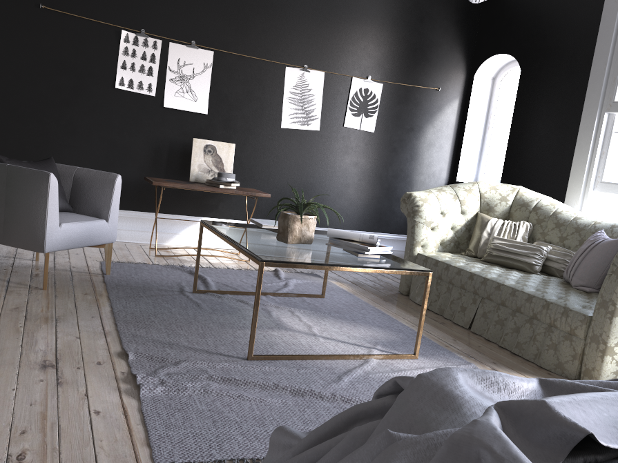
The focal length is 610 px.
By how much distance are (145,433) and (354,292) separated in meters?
3.25

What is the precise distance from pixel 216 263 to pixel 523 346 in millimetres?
3003

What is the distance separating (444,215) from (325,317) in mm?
1834

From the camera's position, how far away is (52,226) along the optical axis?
13.5 feet

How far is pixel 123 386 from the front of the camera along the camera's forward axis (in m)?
2.77

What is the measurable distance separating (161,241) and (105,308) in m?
2.61

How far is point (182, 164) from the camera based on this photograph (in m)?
6.50

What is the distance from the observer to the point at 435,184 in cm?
775

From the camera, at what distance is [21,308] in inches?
146

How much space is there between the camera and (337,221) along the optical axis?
731 cm

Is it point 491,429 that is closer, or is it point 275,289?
point 491,429

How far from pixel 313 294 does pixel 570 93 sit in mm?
3409

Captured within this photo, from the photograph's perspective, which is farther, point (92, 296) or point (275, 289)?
point (275, 289)

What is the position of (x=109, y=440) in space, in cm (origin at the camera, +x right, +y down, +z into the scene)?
(-74, 78, 226)

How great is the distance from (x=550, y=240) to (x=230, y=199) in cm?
334

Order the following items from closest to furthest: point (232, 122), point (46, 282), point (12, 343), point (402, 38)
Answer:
point (12, 343)
point (46, 282)
point (232, 122)
point (402, 38)

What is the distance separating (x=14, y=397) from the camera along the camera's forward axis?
2.51 meters

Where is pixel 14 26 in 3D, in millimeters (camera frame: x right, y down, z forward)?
(-2707, -1881, 5720)

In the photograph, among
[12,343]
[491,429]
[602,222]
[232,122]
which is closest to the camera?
[491,429]

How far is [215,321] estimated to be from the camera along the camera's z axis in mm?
3943

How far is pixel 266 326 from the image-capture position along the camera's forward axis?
4005mm

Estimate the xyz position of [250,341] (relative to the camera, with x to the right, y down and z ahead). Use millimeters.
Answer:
(-316, 593, 3291)

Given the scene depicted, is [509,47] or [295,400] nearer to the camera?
[295,400]
